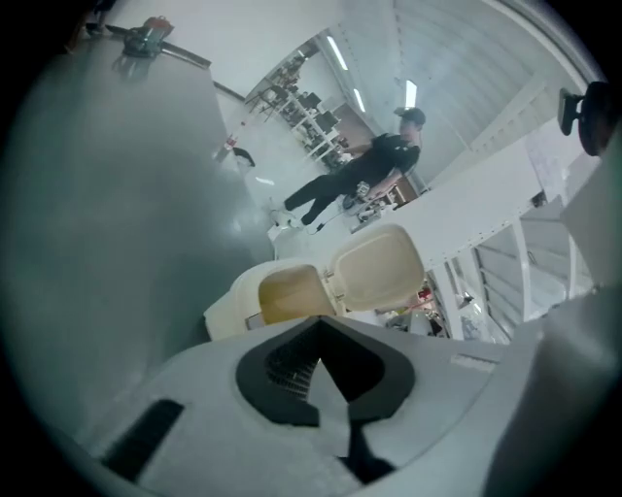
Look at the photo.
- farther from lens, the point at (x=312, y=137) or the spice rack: no spice rack visible
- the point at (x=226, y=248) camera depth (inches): 23.7
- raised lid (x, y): (x=381, y=271)
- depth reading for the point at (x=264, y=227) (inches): 33.9
